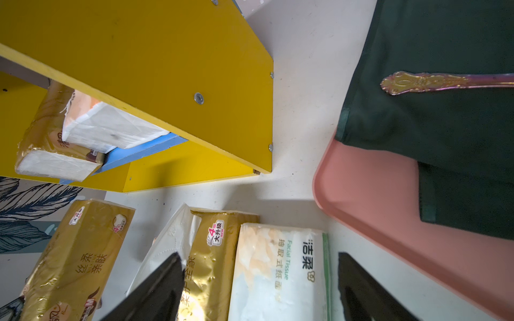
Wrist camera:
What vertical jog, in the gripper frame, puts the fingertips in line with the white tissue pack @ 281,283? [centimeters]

7.5 cm down

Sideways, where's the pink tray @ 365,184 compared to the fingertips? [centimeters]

11.2 cm to the right

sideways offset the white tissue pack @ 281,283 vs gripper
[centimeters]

2.0 cm to the right

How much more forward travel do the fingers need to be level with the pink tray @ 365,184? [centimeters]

9.7 cm

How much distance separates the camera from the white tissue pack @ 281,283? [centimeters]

15.9 cm

